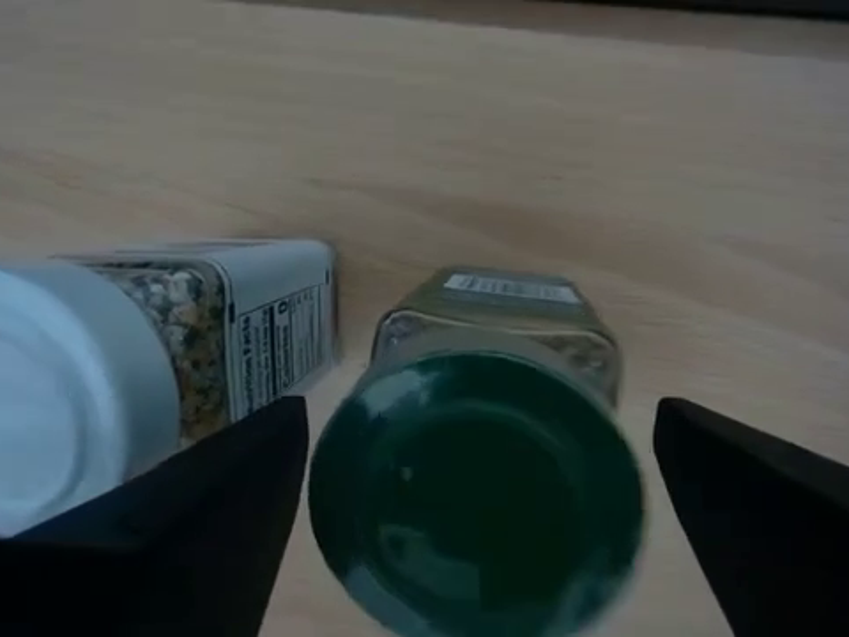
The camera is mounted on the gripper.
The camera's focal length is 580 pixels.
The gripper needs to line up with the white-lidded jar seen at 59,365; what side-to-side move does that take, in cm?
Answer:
6.7 centimeters left
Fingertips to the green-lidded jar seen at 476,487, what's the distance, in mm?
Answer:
33 millimeters
